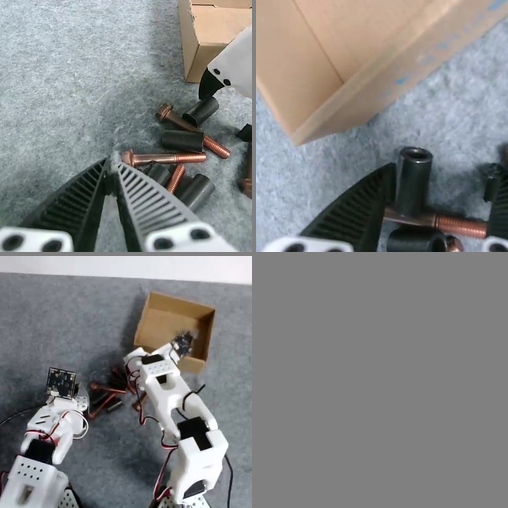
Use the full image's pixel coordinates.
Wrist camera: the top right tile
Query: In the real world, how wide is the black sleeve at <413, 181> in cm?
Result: 1.6 cm
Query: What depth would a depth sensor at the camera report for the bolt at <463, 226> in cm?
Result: 12.2 cm
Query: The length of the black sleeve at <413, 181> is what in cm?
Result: 3.6 cm
